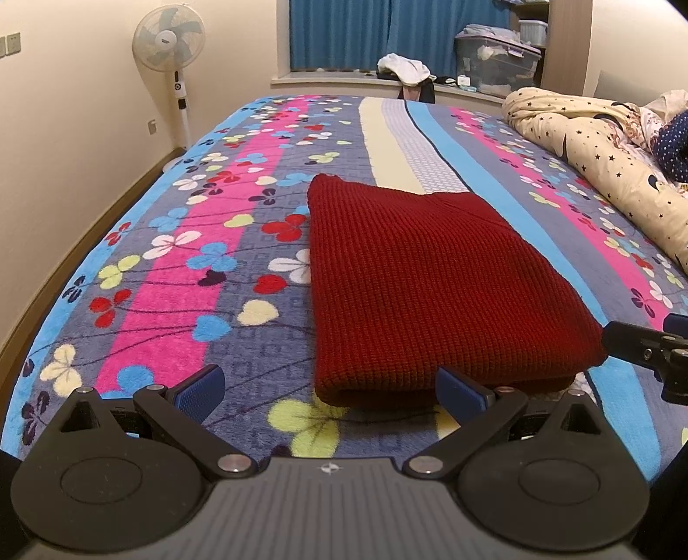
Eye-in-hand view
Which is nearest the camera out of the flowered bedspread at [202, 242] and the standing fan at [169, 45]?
The flowered bedspread
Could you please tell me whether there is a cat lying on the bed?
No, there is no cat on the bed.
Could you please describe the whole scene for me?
A folded dark red knitted item lies on a bed with a colourful striped and floral cover, with a black gripper in the foreground. Cream bedding with stars and moons is bunched up on the right. Behind the bed are a white fan, blue curtains and a clear plastic storage bin.
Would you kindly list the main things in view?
Bed with patterned cover, folded red knit, fan, blue curtains, plastic bin, star-and-moon bedding, black gripper
